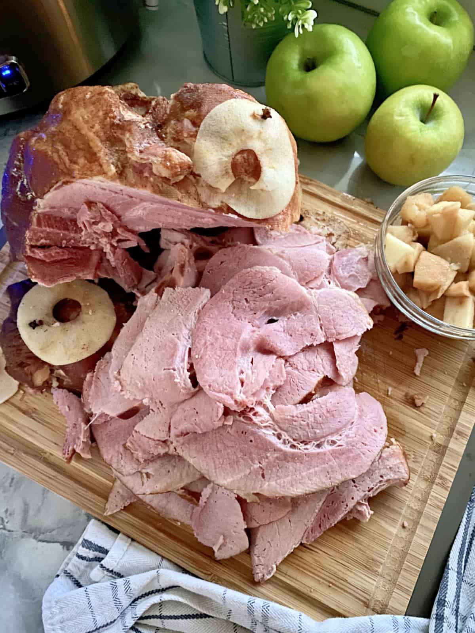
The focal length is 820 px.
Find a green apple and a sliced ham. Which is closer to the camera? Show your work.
Green apple: pixel (321, 82), depth ≈ 60.8 cm
Sliced ham: pixel (113, 180), depth ≈ 51.5 cm
Comparison: 51.5 < 60.8
Closer to the camera: sliced ham
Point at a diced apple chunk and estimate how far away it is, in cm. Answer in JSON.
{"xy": [432, 273], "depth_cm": 56.0}
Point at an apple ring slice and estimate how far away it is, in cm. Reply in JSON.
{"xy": [239, 138], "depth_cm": 51.2}
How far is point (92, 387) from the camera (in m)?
0.577
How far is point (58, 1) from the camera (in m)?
0.601
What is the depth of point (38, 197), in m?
0.538
